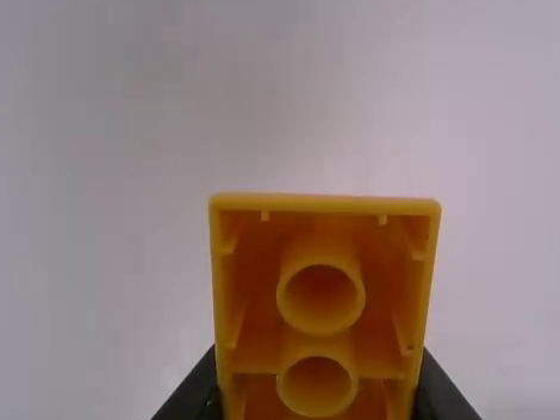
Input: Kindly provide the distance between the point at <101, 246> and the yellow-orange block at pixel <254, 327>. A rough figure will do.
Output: 5 in.
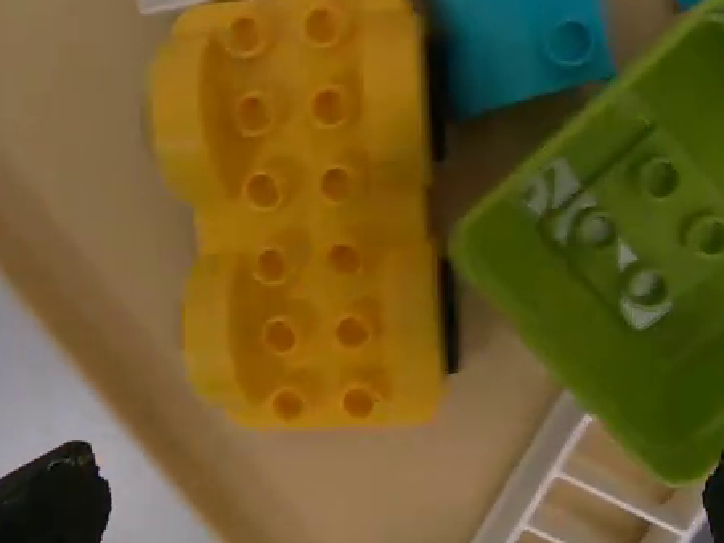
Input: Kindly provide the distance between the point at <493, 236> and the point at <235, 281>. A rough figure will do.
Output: 2 in.
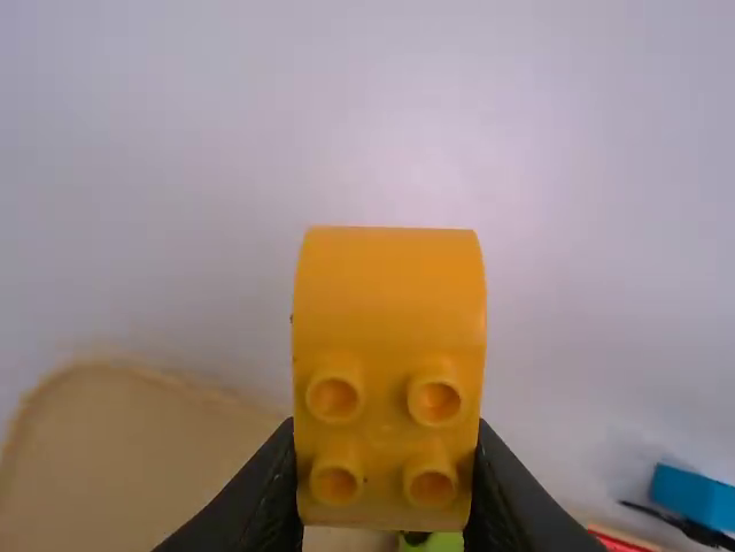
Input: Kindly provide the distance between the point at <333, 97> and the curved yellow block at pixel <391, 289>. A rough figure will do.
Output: 6 in.
